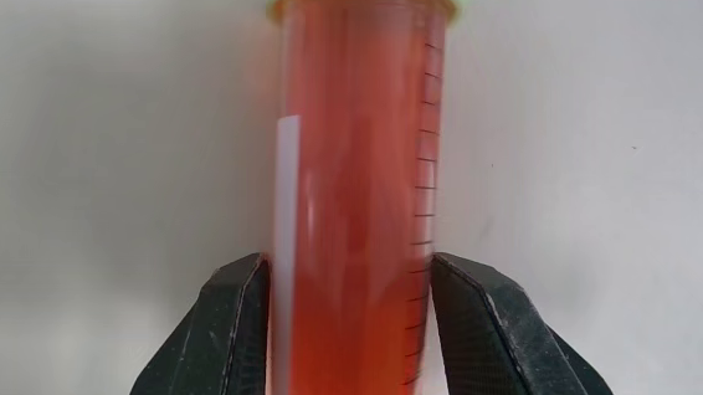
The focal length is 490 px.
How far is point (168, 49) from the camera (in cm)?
9.4
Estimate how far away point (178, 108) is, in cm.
9.5
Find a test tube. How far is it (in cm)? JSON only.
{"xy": [364, 0], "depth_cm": 7.9}
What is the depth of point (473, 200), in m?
0.10
